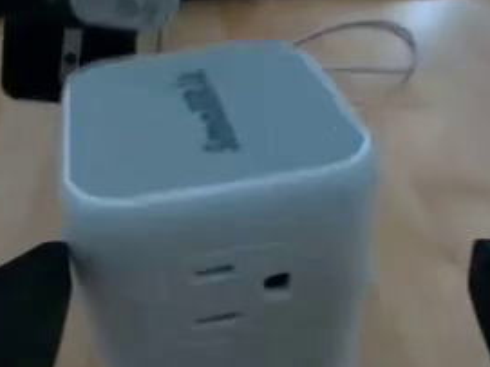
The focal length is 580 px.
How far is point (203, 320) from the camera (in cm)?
10.5
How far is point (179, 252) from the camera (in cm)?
9.5
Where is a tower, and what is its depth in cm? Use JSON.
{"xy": [216, 201], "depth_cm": 9.1}
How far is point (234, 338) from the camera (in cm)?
10.9
